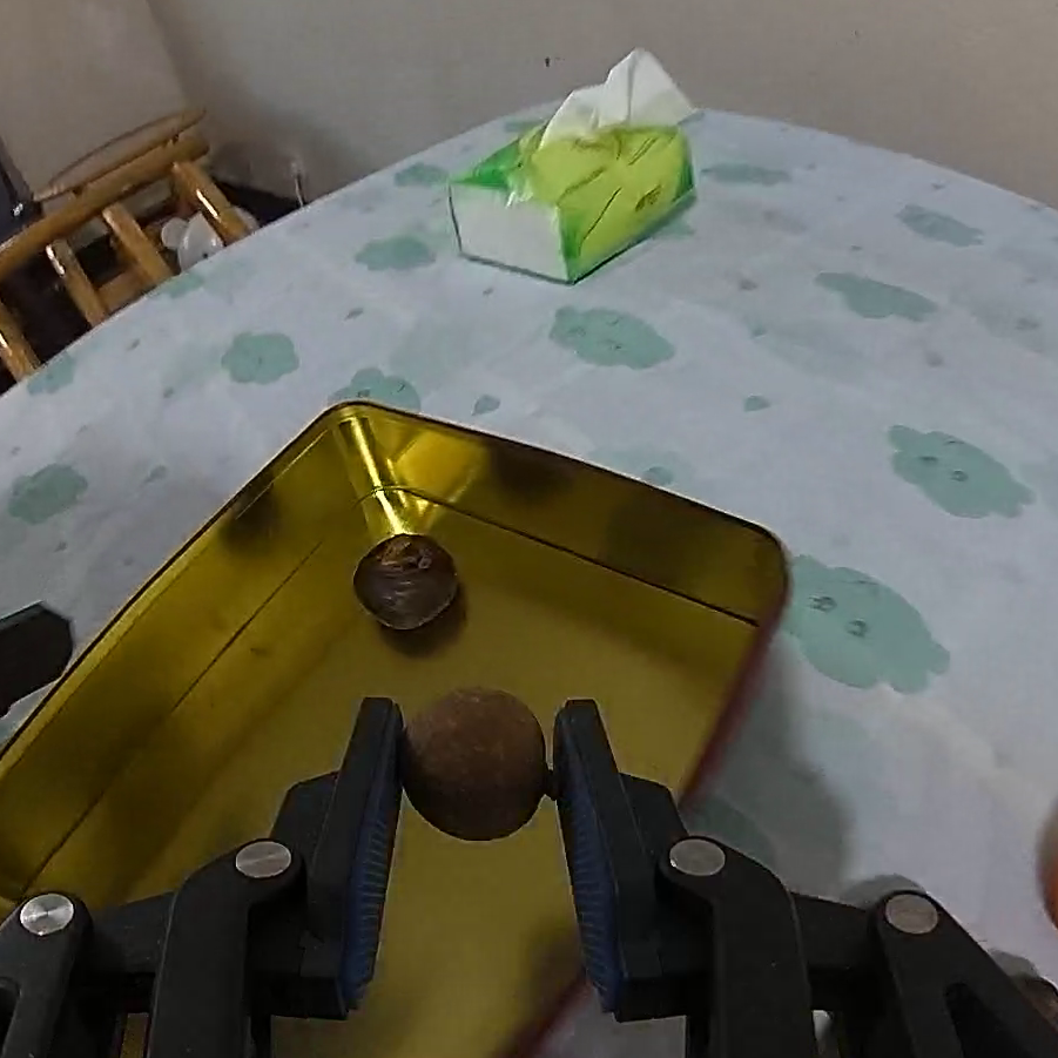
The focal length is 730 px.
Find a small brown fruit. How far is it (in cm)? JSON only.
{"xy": [477, 743], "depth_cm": 11.0}
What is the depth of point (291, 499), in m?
0.262
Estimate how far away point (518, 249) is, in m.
0.393
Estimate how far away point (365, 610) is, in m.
0.261
